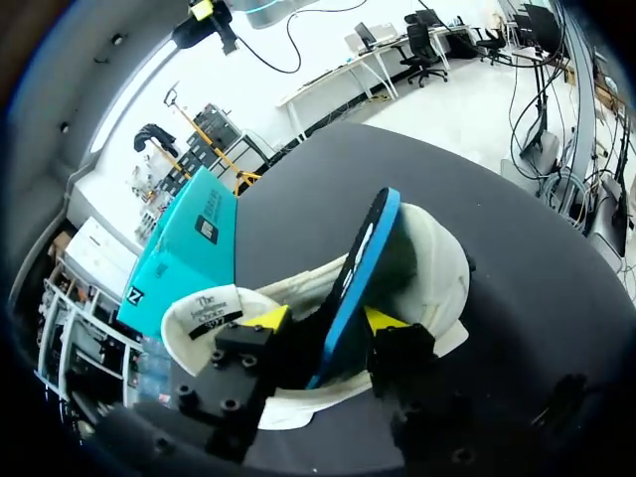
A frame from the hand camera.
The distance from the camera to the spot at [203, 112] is 1957 mm.
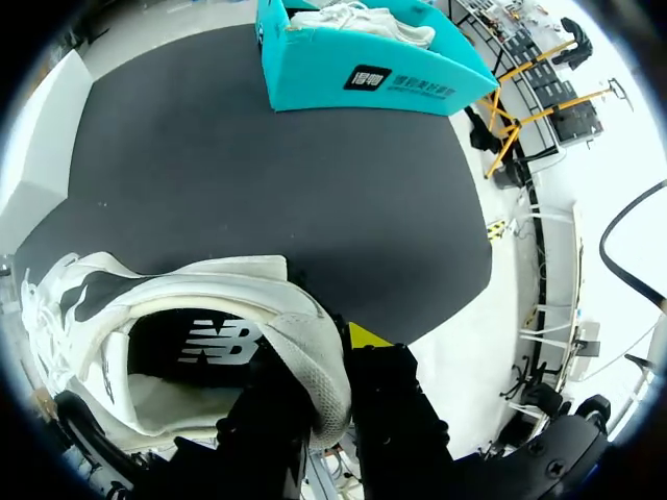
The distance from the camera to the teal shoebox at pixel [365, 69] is 217 mm.
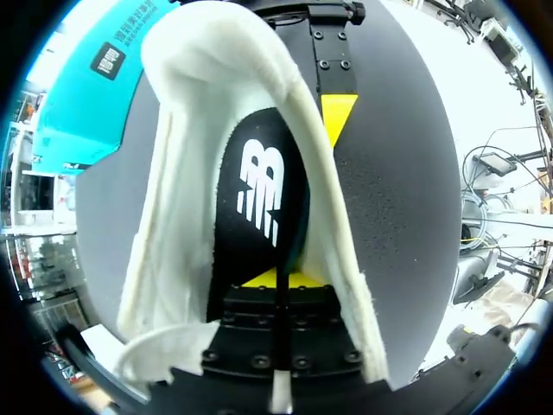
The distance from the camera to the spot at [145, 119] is 168 mm.
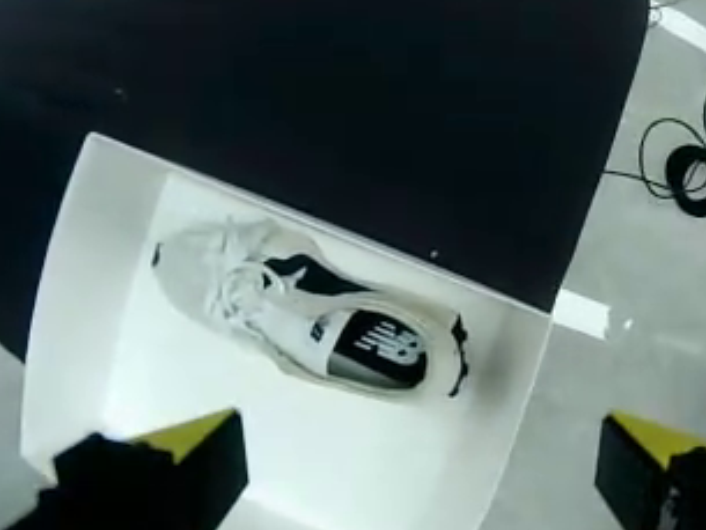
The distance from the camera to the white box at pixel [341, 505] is 455 mm.
